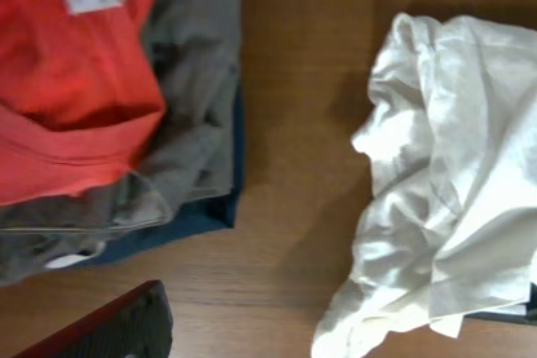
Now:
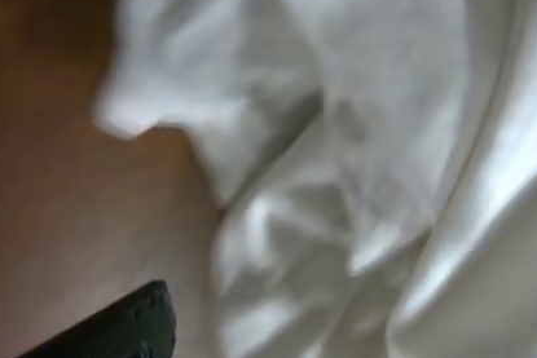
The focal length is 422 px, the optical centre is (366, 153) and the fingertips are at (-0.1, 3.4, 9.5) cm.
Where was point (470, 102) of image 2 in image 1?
[483, 163]
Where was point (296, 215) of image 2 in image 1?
[406, 206]
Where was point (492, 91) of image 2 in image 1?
[491, 160]
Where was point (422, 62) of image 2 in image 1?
[470, 146]
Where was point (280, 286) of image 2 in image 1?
[389, 236]
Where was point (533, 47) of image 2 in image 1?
[506, 146]
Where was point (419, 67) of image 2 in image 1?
[468, 146]
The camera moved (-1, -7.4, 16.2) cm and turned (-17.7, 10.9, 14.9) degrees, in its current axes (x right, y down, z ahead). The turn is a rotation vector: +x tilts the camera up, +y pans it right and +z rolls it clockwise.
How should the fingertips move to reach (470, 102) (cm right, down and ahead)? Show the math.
In image 1: (483, 163)
Lens distortion: small
With the camera's turn undone = (483, 163) rotated by (17.7, -10.9, -14.9) degrees = (385, 11)
Parallax in y = 11 - 102 = -91 px
Pixels from centre = 11 - 153 = -142 px
Depth = (focal length · move down - pixels from centre · move ahead) / parallax = (422 · (-7.4) - (-142) · 16.2) / (-91) = (-3122.8 - (-2300.4)) / (-91) = -822.4 / (-91) = 9.0 cm
Right of the camera = (x - centre x) · depth / focal length = (470 - 366) · 9.0 / 422 = 2.2 cm
Down from the camera = (y - centre y) · depth / focal length = (102 - 153) · 9.0 / 422 = -1.1 cm
From the fingertips = (right, down, depth) - fingertips = (2.2, -1.1, 9.0) - (-0.1, 3.4, 9.5) = (2.3, -4.5, -0.5) cm
Is that point where the fingertips would close? no
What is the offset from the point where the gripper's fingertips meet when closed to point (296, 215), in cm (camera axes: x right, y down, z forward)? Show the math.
In image 1: (406, 206)
Lens distortion: small
With the camera's turn undone = (406, 206) rotated by (17.7, -10.9, -14.9) degrees = (321, 74)
Parallax in y = 74 - 215 = -141 px
Pixels from centre = 74 - 153 = -79 px
Depth = (focal length · move down - pixels from centre · move ahead) / parallax = (422 · (-7.4) - (-79) · 16.2) / (-141) = (-3122.8 - (-1279.8)) / (-141) = -1843 / (-141) = 13.1 cm
Right of the camera = (x - centre x) · depth / focal length = (296 - 366) · 13.1 / 422 = -2.2 cm
Down from the camera = (y - centre y) · depth / focal length = (215 - 153) · 13.1 / 422 = 1.9 cm
From the fingertips = (right, down, depth) - fingertips = (-2.2, 1.9, 13.1) - (-0.1, 3.4, 9.5) = (-2.1, -1.5, 3.6) cm
Is that point where the fingertips would close? no
